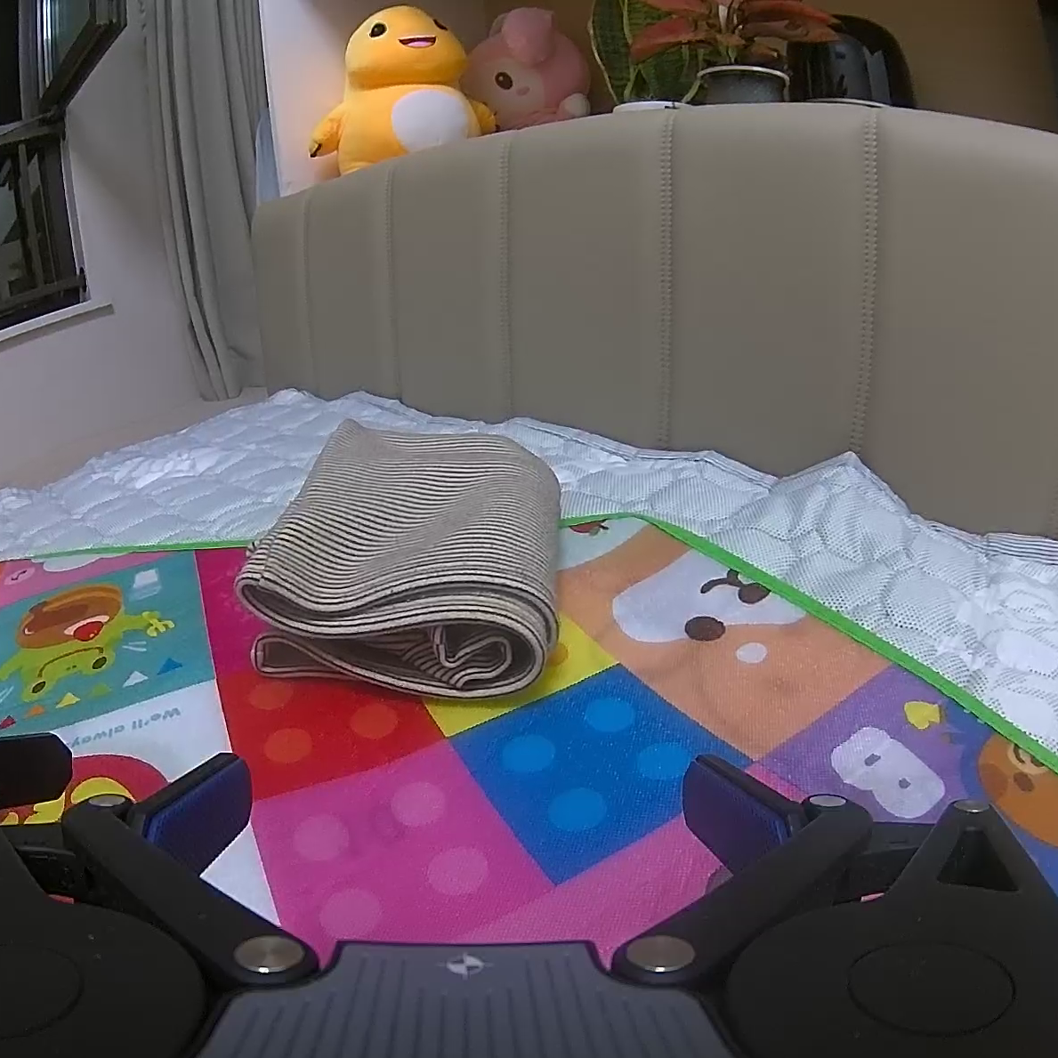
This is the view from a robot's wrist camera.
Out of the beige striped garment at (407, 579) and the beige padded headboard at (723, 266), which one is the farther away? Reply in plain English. Of the beige striped garment at (407, 579) and the beige padded headboard at (723, 266), the one with the larger depth is the beige padded headboard.
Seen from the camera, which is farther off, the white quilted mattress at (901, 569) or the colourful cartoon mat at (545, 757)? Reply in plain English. From the camera's viewpoint, the farther of the white quilted mattress at (901, 569) and the colourful cartoon mat at (545, 757) is the white quilted mattress.
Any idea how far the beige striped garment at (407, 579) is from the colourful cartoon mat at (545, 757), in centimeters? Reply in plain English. The direct distance between the beige striped garment at (407, 579) and the colourful cartoon mat at (545, 757) works out to 10.1 centimetres.
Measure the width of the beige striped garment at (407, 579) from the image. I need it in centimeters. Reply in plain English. In reality, the beige striped garment at (407, 579) is 14.8 centimetres wide.
